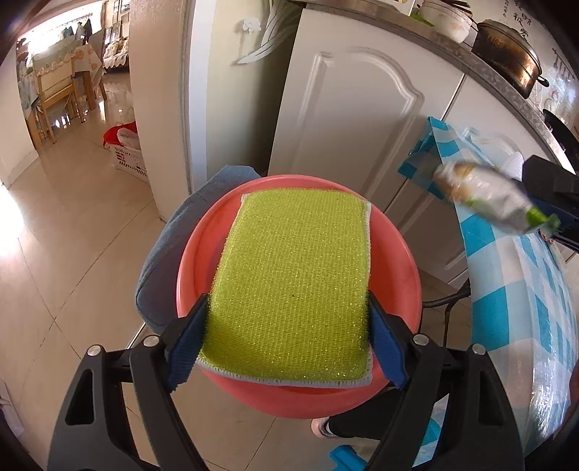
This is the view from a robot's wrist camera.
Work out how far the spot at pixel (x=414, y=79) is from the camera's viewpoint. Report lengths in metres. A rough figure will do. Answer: 0.34 m
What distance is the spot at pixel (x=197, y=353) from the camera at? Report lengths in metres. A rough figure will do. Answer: 0.09 m
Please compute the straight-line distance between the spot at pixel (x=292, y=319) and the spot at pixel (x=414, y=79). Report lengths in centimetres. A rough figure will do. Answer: 54 cm
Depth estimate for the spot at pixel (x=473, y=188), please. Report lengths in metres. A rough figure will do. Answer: 0.21 m
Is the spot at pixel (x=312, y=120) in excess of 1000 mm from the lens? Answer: No
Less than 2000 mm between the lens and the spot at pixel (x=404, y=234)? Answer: Yes
